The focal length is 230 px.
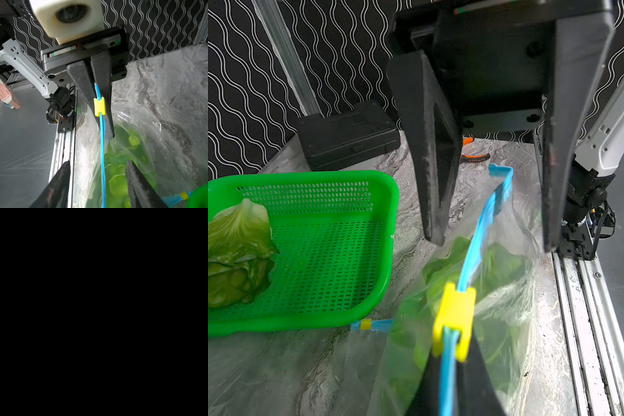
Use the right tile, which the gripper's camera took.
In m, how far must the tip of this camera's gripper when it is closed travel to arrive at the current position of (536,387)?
0.333

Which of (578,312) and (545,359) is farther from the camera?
(578,312)

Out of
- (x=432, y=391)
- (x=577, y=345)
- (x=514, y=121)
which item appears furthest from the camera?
(x=577, y=345)

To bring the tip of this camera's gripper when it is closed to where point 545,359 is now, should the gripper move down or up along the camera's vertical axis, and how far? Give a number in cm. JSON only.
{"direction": "down", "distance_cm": 17.0}

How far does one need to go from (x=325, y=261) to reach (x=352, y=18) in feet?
1.819

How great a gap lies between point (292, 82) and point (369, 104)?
0.243m

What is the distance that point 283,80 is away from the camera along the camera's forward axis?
734mm

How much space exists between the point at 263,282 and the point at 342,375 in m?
0.189

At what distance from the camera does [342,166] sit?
0.637 meters

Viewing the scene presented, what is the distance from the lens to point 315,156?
592mm

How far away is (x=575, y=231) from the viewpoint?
428mm

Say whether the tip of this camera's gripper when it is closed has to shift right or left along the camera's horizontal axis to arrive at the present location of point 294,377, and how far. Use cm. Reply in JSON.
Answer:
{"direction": "left", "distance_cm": 18.4}

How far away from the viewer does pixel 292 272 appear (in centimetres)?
47.5

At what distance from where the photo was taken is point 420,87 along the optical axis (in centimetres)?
10.3

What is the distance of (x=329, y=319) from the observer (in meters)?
0.345

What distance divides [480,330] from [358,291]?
10.72 inches

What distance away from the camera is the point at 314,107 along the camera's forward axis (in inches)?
32.50

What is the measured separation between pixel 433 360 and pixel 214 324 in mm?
402

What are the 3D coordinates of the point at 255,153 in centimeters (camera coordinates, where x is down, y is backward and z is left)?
(-13.4, -68.3, 40.4)

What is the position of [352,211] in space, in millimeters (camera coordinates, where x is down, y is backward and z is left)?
(5, -534, 131)

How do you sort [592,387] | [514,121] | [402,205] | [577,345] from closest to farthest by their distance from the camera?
[514,121] → [592,387] → [577,345] → [402,205]

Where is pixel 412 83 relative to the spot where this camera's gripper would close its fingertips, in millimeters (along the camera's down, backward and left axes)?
(-99, -9, 19)

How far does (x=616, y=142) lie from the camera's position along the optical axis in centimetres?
29.5

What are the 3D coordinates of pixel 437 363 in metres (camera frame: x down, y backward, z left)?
(0.043, -0.071, -0.007)

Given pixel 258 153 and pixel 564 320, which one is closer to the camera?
pixel 564 320

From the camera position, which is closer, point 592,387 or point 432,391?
point 432,391

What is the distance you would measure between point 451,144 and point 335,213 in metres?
0.448
